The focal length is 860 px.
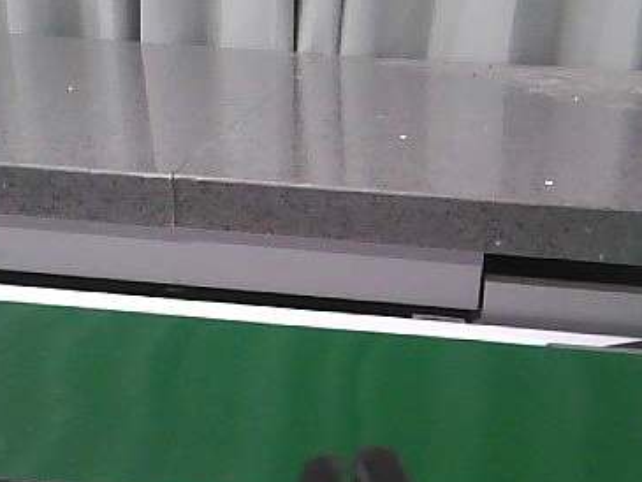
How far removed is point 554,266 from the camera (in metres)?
0.611

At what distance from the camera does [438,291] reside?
62.9 centimetres

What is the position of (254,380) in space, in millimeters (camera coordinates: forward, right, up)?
(398, -31, -65)

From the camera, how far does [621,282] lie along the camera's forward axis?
60.8 centimetres

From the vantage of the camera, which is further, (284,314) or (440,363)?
(284,314)

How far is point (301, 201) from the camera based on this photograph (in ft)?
1.990

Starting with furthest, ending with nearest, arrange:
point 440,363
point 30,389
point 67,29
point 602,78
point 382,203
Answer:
point 67,29
point 602,78
point 382,203
point 440,363
point 30,389

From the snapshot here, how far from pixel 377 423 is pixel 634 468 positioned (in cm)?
10.5

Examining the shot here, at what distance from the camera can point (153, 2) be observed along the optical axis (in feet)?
4.206

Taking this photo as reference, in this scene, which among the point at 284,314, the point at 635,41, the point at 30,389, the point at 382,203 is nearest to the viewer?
the point at 30,389

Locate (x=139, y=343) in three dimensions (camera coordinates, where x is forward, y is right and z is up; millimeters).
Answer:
(432, -90, -51)

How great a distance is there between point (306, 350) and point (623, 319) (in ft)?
0.953

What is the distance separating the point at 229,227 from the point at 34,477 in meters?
0.313

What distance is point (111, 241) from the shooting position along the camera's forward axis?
65.2 cm

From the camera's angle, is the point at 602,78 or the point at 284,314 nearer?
the point at 284,314

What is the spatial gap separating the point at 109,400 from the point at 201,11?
99.7 cm

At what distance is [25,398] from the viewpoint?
0.381m

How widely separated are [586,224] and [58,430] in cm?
37.1

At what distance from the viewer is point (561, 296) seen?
0.615 metres

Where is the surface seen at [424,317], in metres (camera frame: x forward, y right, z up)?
(0.639, 0.077, -0.057)

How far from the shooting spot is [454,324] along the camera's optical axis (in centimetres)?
62.4

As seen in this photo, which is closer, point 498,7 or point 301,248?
point 301,248

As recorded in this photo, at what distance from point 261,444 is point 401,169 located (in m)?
0.341
